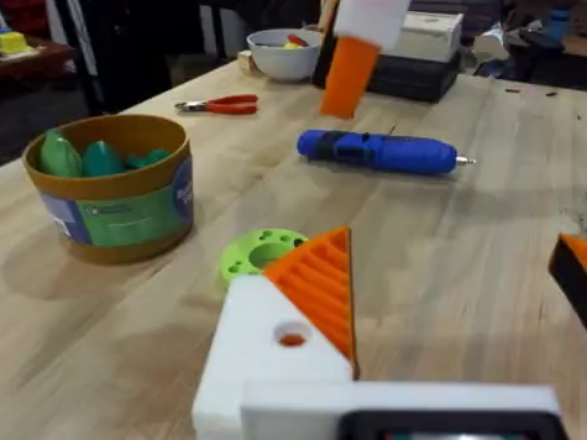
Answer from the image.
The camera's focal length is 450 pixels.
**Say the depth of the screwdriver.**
~22.2 inches

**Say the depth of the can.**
~14.5 inches

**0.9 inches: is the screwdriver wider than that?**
yes

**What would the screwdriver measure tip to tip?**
~8.3 inches

